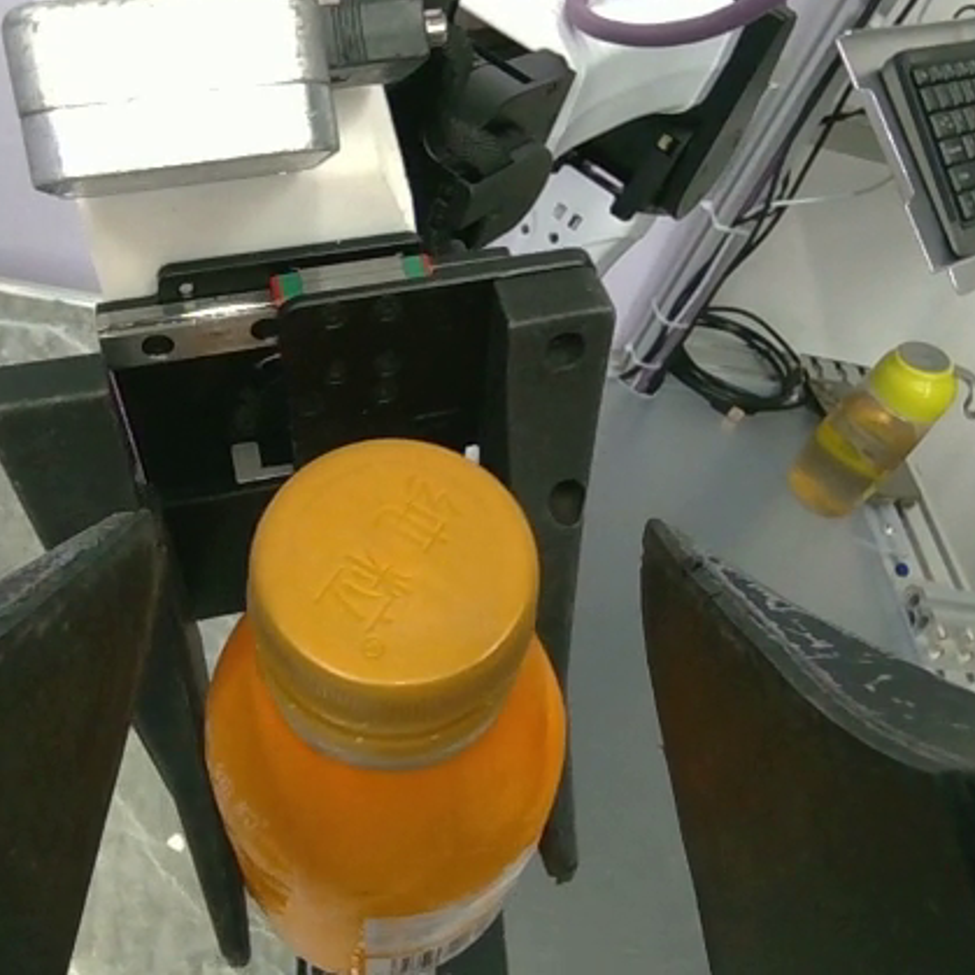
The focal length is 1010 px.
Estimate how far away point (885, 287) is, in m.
1.16
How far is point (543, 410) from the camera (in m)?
0.19
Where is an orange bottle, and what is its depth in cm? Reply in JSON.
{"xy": [382, 689], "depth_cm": 12.6}
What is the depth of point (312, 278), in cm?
18.5
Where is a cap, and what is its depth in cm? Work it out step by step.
Pixel: (389, 613)
Opposite edges: (378, 758), (404, 441)
Size in pixels = √((404 − 378)² + (758 − 441)²) = 318 px
True size ≈ 4.4 cm
Distance from the camera = focal length × true size / size in pixels = 1010 × 4.4 / 318 = 14.0 cm
